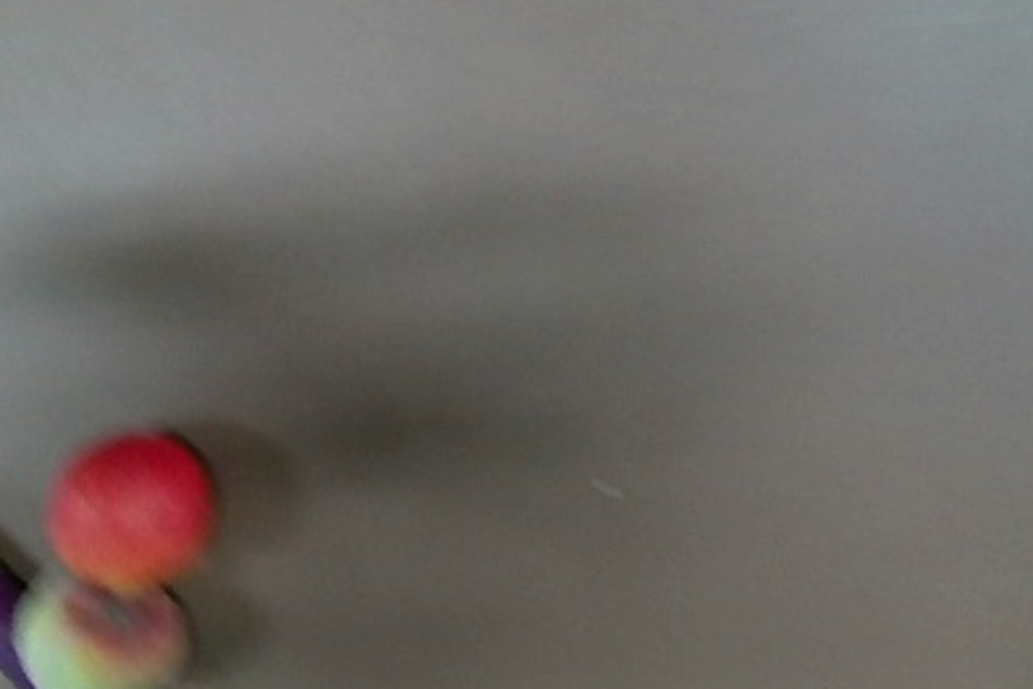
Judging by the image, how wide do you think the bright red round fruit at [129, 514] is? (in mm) 84 mm
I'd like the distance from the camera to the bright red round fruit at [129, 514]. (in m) Close to 0.512 m.
